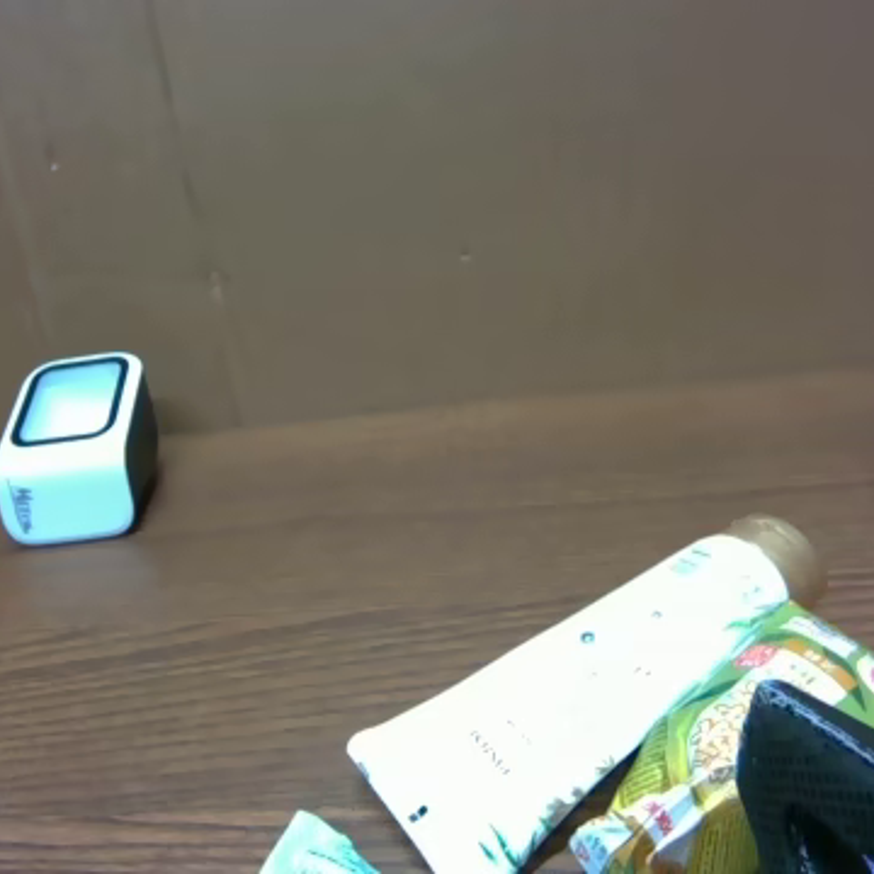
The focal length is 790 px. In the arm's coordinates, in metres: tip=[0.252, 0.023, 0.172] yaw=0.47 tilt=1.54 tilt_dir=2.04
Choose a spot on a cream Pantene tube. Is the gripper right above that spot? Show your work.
Cream Pantene tube: at (484, 763)
Where the gripper would land: below the image
Offset right in the image ≈ 0.022 m
Offset up in the image ≈ 0.134 m
Image right, in the arm's axes = (cos(yaw), sin(yaw)) = (cos(0.47), sin(0.47)) = (0.892, 0.453)
Image up, in the arm's axes = (-sin(yaw), cos(yaw)) = (-0.453, 0.892)
Move = offset right * image right + offset up * image up = 0.022 * (0.892, 0.453) + 0.134 * (-0.453, 0.892) = (-0.041, 0.129) m
New position = tip + move = (0.252, 0.023) + (-0.041, 0.129) = (0.211, 0.152) m
Length of the move = sqrt((-0.041)^2 + 0.129^2) = 0.135 m
Lined up (within 0.02 m)? 0.135 >= 0.02, so no
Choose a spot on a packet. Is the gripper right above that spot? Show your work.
Packet: at (671, 829)
Where the gripper would land: below the image
Offset right in the image ≈ 0.072 m
Offset up in the image ≈ 0.085 m
Image right, in the arm's axes = (cos(yaw), sin(yaw)) = (cos(0.47), sin(0.47)) = (0.892, 0.453)
Image up, in the arm's axes = (-sin(yaw), cos(yaw)) = (-0.453, 0.892)
Move = offset right * image right + offset up * image up = 0.072 * (0.892, 0.453) + 0.085 * (-0.453, 0.892) = (0.026, 0.108) m
New position = tip + move = (0.252, 0.023) + (0.026, 0.108) = (0.278, 0.131) m
Length of the move = sqrt(0.026^2 + 0.108^2) = 0.111 m
Lined up (within 0.02 m)? 0.111 >= 0.02, so no
